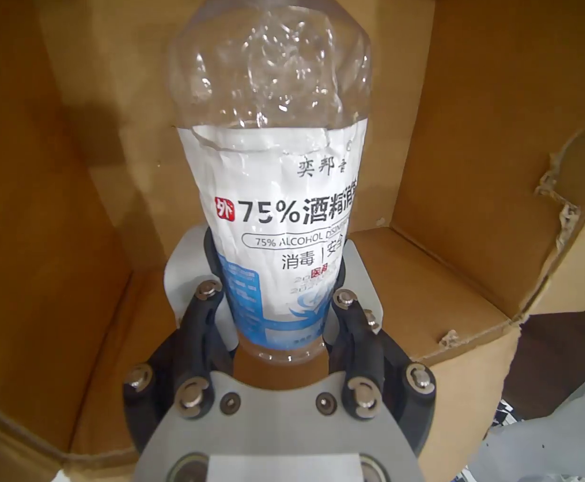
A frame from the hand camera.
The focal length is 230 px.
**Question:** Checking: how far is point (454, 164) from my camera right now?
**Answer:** 0.192 metres

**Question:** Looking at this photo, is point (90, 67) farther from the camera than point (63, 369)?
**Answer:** yep

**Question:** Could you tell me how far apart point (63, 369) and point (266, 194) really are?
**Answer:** 0.145 metres

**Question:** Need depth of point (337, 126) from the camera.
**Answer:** 0.061 metres

